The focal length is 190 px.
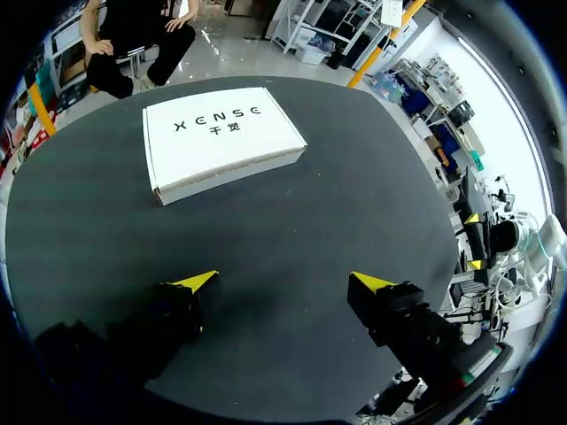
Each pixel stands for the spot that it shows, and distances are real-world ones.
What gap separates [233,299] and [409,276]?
0.310 meters

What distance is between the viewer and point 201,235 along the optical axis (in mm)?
191

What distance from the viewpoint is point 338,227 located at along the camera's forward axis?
26.0 cm

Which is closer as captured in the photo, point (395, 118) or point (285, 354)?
point (285, 354)

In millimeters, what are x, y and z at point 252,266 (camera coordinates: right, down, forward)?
(-36, 66, 198)

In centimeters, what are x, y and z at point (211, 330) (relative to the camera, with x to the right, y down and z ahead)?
(-7.7, 12.9, 15.4)

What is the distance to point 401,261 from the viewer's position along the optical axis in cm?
28.4

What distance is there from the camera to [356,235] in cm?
26.6

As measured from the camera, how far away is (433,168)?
1695 millimetres

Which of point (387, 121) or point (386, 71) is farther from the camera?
point (386, 71)

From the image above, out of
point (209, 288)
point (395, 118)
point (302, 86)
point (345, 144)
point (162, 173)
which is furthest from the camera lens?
point (395, 118)

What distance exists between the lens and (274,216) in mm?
231

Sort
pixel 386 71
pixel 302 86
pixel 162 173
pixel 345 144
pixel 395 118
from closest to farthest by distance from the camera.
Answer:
pixel 162 173, pixel 345 144, pixel 302 86, pixel 395 118, pixel 386 71

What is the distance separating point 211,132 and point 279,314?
0.223 metres

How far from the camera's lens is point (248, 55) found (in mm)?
1781

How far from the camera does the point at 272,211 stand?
9.17 inches

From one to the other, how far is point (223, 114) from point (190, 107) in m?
0.048

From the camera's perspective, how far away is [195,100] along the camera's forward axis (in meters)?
0.201

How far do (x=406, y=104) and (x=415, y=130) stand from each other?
0.793 meters

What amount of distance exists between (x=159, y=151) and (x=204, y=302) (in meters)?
0.165

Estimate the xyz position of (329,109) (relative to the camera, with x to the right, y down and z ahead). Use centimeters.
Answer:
(10.1, -22.5, 37.8)

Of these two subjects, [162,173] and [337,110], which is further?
[337,110]
